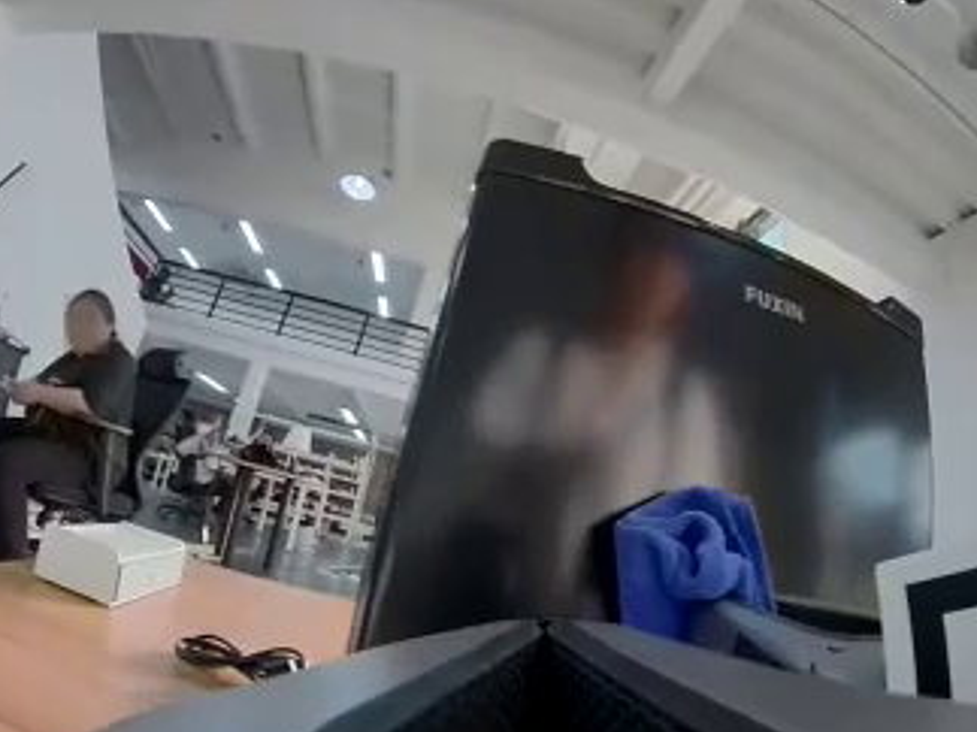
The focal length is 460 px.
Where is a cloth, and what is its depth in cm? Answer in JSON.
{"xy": [694, 549], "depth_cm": 19.9}
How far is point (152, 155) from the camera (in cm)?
455.7
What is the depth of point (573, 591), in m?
0.22
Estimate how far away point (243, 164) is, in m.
4.90
